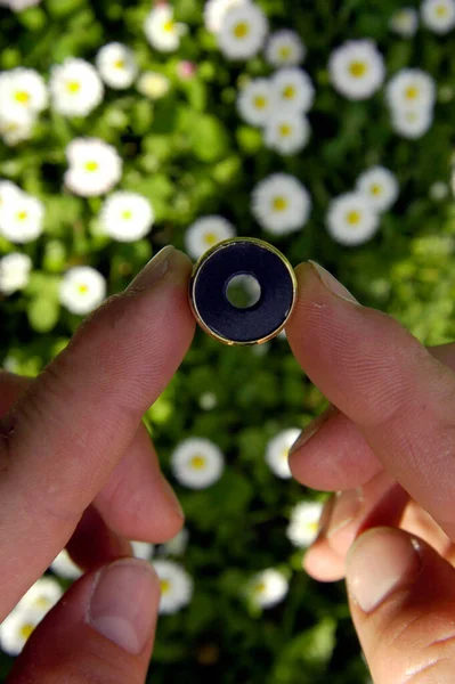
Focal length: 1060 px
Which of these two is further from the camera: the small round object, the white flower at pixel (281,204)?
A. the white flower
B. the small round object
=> A
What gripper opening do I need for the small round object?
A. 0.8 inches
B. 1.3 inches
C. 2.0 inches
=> A
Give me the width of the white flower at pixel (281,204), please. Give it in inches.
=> 0.8 inches
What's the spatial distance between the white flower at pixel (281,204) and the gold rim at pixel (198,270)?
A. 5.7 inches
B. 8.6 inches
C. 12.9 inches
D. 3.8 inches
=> A
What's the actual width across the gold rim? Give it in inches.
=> 0.9 inches
